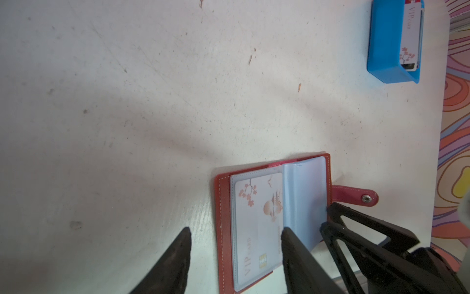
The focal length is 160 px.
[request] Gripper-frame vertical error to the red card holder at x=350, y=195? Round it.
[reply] For the arm to point straight at the red card holder at x=350, y=195, its up/down shift in the tool frame is 6 cm down.
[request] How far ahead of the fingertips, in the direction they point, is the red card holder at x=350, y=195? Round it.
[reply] In the pointing direction, the distance still to close between the jaws and the red card holder at x=350, y=195 is 9 cm.
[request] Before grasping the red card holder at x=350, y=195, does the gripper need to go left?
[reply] no
